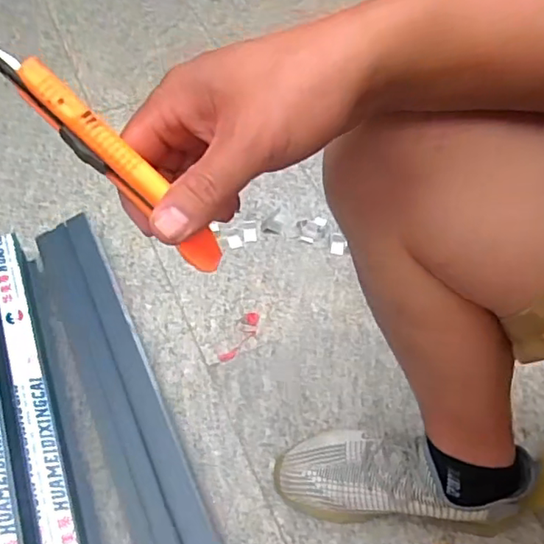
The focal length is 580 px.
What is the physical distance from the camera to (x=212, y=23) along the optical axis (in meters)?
1.32

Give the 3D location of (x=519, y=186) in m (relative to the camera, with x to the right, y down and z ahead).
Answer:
(0.151, -0.052, 0.372)

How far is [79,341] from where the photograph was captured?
2.661 feet

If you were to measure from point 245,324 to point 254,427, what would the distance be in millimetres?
159

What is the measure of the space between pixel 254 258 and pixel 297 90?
25.42 inches

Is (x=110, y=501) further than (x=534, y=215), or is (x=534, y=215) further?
(x=110, y=501)

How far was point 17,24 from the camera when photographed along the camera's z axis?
4.383 ft

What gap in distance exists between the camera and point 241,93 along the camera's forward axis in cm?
29.3

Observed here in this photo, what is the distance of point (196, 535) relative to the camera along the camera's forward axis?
0.64 m

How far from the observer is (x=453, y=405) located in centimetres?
53.8

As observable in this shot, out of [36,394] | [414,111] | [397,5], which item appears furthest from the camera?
[36,394]

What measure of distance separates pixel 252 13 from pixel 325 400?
0.95 meters

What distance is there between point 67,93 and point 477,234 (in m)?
0.26

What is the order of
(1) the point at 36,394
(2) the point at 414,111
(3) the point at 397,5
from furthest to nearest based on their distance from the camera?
(1) the point at 36,394 > (2) the point at 414,111 > (3) the point at 397,5

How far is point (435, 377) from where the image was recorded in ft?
1.65

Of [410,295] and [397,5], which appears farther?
[410,295]

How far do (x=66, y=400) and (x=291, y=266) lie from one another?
395 mm

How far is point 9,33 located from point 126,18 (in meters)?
0.27

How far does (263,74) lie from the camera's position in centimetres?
29.0

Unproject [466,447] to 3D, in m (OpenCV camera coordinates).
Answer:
(0.193, 0.175, 0.580)

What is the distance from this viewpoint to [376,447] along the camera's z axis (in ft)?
2.24

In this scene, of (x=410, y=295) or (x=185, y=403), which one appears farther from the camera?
(x=185, y=403)

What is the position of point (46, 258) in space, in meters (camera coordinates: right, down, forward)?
(-0.349, -0.020, 0.880)
